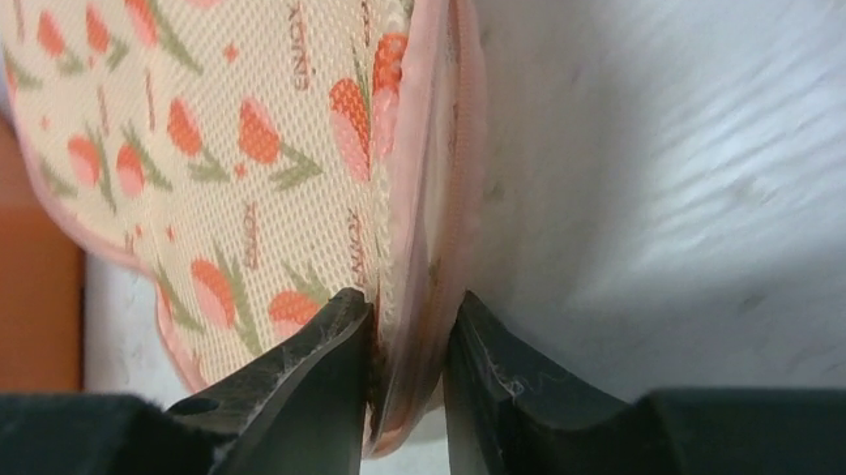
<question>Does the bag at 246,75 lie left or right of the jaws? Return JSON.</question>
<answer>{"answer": "left"}</answer>
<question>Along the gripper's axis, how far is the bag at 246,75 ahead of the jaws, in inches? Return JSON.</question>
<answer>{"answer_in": 2.6}</answer>
